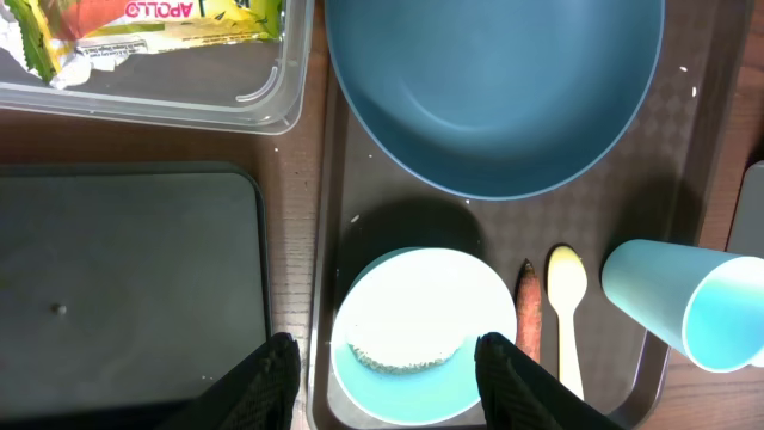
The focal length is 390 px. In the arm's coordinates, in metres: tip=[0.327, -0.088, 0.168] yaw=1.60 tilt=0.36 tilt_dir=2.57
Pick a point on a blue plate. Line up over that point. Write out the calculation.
Blue plate: pixel (494, 85)
Spot straight below the gripper: (330, 225)
Offset right in the image: about 0.113 m
Offset up in the image: about 0.095 m
Image right, in the arm's axes = (cos(yaw), sin(yaw)) = (cos(1.60), sin(1.60)) = (-0.029, 1.000)
Image up, in the arm's axes = (-sin(yaw), cos(yaw)) = (-1.000, -0.029)
Move = offset right * image right + offset up * image up = 0.113 * (-0.029, 1.000) + 0.095 * (-1.000, -0.029) = (-0.098, 0.110) m
Target = tip + move = (0.327, -0.088) + (-0.098, 0.110) = (0.229, 0.022) m
Distance to move = sqrt((-0.098)^2 + 0.110^2) = 0.147 m
Lined up already (within 0.02 m)? 0.147 >= 0.02, so no
